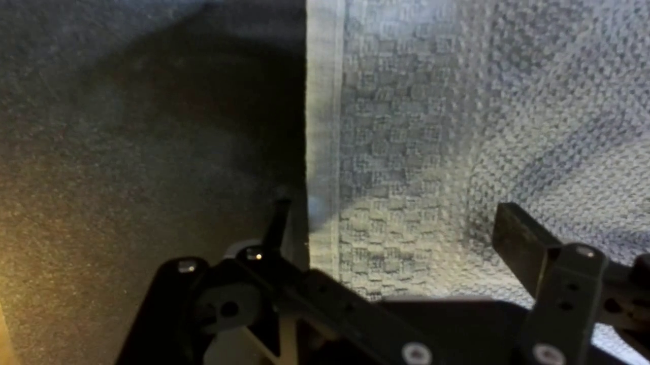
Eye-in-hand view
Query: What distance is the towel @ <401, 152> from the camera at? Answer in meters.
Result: 0.146 m
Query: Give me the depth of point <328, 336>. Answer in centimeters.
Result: 8.2 cm
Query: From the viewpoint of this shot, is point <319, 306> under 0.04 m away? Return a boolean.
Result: false
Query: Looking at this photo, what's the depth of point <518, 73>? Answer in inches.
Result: 5.6 in
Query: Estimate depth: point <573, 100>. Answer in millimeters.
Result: 150 mm
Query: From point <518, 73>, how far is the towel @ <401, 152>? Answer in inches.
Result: 2.1 in
